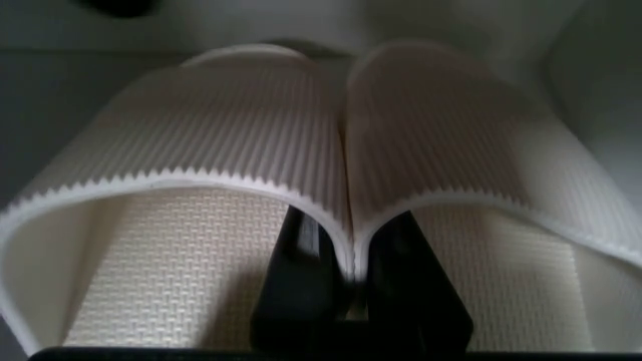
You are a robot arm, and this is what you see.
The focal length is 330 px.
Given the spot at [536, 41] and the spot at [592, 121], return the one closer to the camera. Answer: The spot at [592, 121] is closest.
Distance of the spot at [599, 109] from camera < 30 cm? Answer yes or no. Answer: Yes.
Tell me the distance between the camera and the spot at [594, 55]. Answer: It's about 15.1 cm away.
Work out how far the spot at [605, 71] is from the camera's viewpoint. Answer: About 14.6 cm from the camera.
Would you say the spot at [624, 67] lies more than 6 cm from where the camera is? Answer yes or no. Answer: Yes.
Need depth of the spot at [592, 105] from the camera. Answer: 15.3 cm.
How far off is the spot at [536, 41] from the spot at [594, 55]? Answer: Best guess: 3.3 cm.
